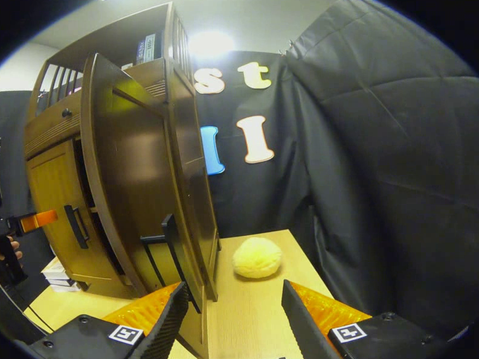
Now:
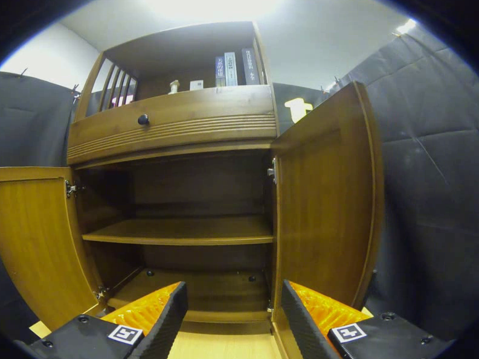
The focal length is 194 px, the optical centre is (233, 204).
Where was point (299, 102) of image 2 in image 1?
[253, 66]
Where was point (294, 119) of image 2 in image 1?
[247, 82]
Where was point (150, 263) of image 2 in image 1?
hidden
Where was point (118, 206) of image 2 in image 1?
hidden
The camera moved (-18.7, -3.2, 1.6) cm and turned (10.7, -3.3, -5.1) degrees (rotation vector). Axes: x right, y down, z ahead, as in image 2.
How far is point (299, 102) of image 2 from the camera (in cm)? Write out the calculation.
Match in image 1: (253, 66)
Lens distortion: too large to triangulate
Depth by eye: about 112.3 cm
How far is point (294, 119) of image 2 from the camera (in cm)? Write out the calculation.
Match in image 1: (247, 82)
Lens distortion: too large to triangulate
Depth by eye: about 110.8 cm
